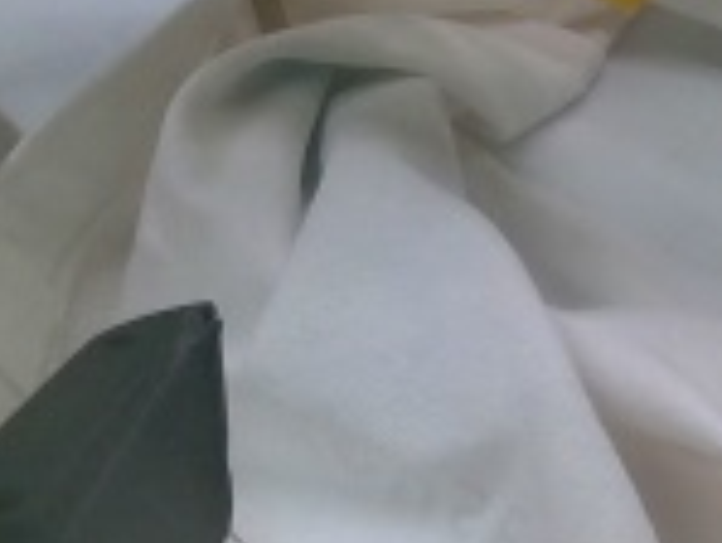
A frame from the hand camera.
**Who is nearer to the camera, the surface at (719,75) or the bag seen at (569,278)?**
Should be the bag seen at (569,278).

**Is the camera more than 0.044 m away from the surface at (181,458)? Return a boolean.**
true

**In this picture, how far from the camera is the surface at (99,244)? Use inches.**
Its depth is about 9.4 in.

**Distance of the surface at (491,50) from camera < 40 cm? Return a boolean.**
true

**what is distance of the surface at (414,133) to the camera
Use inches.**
The surface at (414,133) sits about 8.5 in away.

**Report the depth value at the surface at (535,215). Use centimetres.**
I'd say 24.5 cm.

